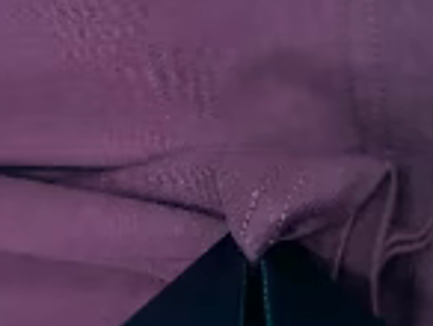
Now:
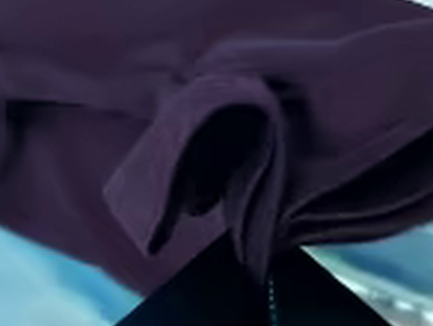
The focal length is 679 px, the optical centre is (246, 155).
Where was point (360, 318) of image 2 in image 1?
on the gripper
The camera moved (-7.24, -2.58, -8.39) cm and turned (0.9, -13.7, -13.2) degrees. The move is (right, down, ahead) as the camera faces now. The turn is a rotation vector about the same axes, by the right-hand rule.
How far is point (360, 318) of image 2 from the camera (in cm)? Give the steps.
In image 1: it moves with the camera, so can't triangulate
Depth ≈ 14.2 cm
